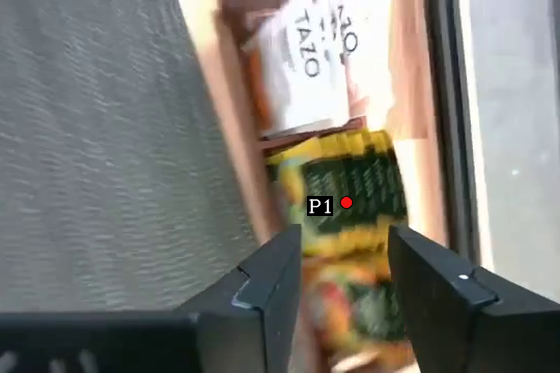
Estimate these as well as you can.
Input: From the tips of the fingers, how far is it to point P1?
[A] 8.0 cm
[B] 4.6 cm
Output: [A] 8.0 cm
